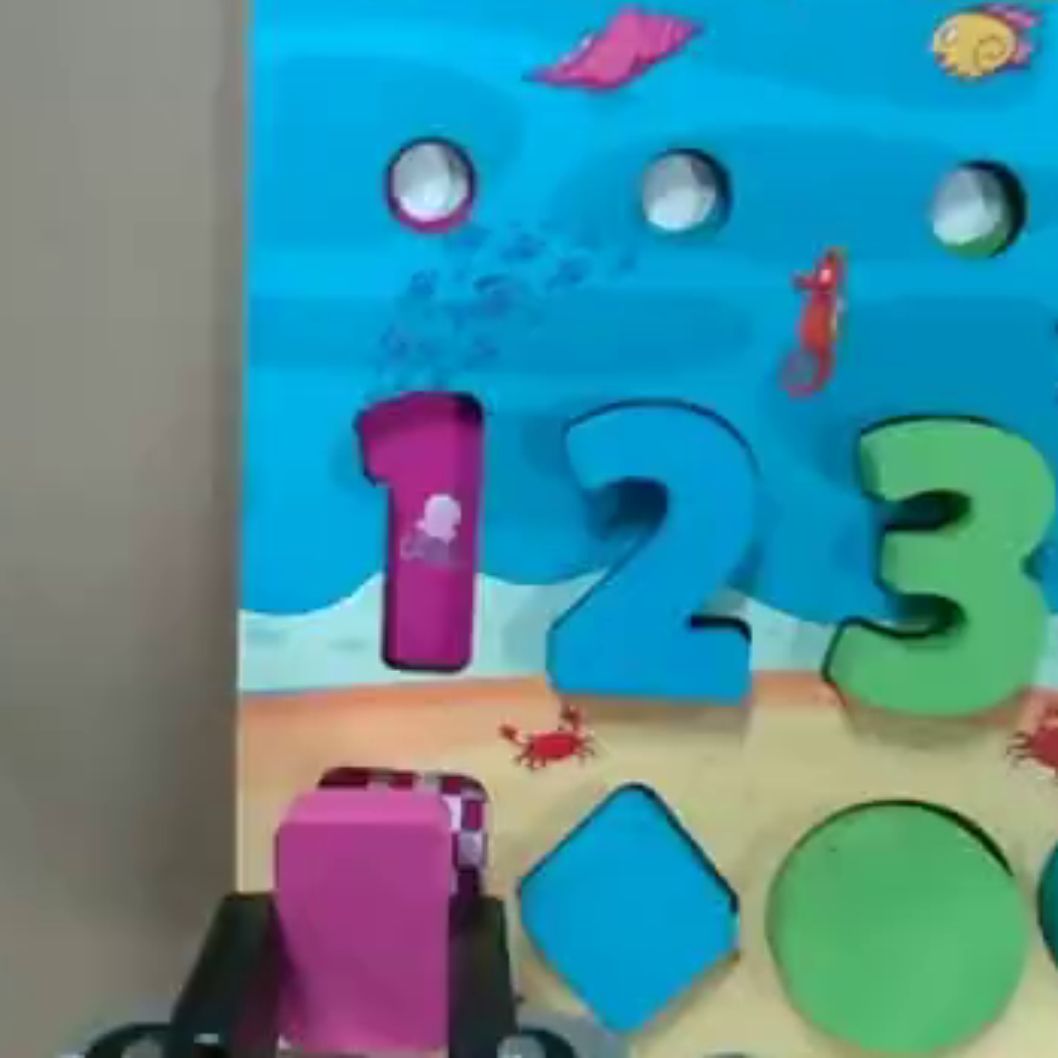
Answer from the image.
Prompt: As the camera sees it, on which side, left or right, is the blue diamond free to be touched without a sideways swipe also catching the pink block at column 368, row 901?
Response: Right.

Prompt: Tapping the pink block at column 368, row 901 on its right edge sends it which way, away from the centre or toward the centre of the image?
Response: Away from the centre.

